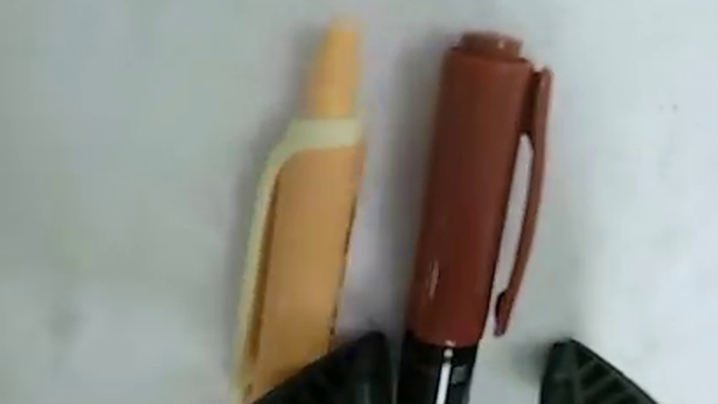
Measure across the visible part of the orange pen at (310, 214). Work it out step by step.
True size ≈ 1.7 cm
Opposite edges: (255, 205), (353, 222)
Size in pixels = √((353 - 255)² + (222 - 205)²) = 99 px
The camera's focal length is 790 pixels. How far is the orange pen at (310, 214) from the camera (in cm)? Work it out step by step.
Depth = focal length · true size / size in pixels = 790 · 1.7 / 99 = 13.6 cm
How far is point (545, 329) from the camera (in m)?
0.145
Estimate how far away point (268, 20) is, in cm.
12.0
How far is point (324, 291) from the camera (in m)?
0.136
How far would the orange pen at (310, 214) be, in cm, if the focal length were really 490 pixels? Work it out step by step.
Depth = focal length · true size / size in pixels = 490 · 1.7 / 99 = 8.4 cm
